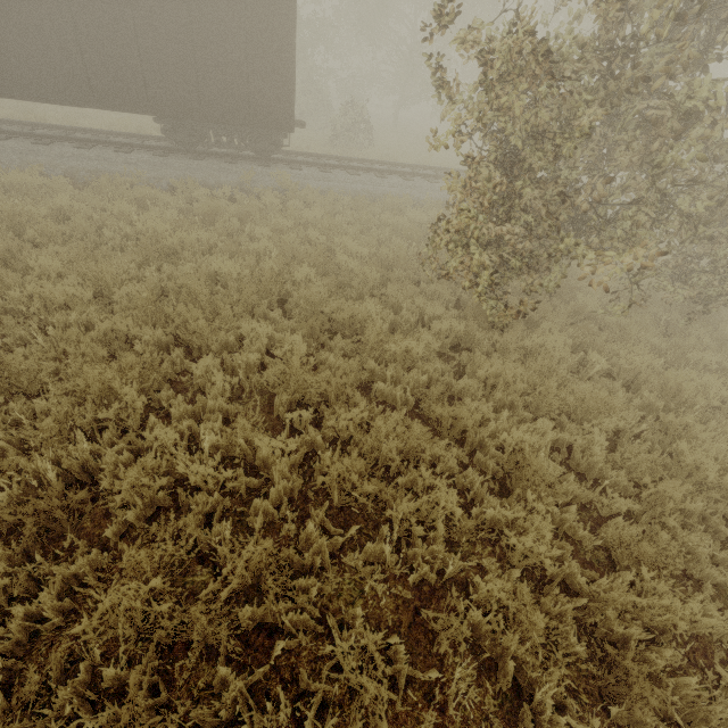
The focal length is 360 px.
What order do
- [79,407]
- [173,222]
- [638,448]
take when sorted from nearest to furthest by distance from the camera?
[79,407]
[638,448]
[173,222]

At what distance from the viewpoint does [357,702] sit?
266cm

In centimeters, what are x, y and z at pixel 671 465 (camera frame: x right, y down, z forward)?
(399, 132, 472)

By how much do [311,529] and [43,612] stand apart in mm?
1975

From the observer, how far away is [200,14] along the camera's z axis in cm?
923

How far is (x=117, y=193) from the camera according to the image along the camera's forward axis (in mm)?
9422

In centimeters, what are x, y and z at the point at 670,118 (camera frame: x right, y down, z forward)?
(415, -332, 493)

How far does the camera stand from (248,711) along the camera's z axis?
2547mm

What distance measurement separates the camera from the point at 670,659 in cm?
313

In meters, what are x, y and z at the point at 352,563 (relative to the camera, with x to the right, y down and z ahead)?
(-0.11, 1.86, 3.39)

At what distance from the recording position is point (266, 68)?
10.2m

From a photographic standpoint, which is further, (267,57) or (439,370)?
(267,57)

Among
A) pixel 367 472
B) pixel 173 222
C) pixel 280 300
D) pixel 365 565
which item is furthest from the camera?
pixel 173 222

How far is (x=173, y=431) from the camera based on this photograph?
3.84m

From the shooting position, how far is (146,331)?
199 inches

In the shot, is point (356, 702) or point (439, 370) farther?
point (439, 370)

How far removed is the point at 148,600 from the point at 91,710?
2.14 feet

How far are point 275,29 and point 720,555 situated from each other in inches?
547

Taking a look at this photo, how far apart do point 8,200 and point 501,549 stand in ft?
37.3

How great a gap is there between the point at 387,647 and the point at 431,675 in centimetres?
41

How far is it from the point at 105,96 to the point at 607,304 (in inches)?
547

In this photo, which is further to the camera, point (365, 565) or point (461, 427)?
point (461, 427)

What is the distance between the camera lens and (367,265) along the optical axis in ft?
25.5
